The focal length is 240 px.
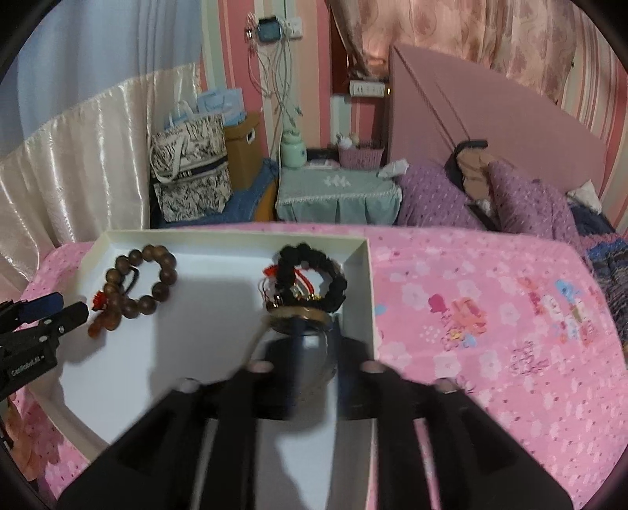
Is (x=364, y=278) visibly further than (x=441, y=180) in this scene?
No

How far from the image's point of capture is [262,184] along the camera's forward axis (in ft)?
3.08

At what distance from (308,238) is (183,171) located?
618 millimetres

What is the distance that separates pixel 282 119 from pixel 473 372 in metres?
1.07

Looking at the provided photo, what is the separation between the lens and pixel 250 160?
88.8 cm

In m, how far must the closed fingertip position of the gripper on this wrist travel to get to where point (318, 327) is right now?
0.03

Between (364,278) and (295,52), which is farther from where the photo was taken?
(295,52)

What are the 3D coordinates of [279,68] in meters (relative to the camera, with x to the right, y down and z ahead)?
(-0.144, -0.770, 0.758)

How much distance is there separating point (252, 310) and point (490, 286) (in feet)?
0.75

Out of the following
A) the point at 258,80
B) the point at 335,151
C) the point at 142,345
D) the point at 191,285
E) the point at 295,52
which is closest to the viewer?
the point at 142,345

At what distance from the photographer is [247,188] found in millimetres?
885

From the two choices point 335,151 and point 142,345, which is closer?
point 142,345

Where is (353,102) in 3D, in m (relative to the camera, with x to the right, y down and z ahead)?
(0.166, -0.663, 0.873)

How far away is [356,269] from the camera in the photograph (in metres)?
0.20

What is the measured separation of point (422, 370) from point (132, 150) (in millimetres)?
692

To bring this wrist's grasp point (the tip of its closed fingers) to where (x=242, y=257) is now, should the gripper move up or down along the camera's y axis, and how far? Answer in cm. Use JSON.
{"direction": "up", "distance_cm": 3.7}

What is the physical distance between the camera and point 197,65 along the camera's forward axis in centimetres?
69.6

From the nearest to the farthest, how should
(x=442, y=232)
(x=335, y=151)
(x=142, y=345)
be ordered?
(x=142, y=345) < (x=442, y=232) < (x=335, y=151)

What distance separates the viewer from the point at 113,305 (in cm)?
17.3

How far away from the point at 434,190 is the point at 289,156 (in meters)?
0.61

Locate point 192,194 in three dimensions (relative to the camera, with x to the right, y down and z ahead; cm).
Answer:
(-39.7, -20.5, 69.7)

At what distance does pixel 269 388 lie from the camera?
0.07 m

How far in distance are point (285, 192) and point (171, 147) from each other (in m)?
0.44

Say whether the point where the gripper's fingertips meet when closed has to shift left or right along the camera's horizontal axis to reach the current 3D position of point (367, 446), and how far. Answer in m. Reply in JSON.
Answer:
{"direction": "right", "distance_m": 0.028}

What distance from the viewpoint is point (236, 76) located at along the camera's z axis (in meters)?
0.77

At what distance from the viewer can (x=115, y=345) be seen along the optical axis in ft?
0.54

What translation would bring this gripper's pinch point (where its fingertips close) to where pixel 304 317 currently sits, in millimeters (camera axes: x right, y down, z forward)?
(-7, 2, 23)
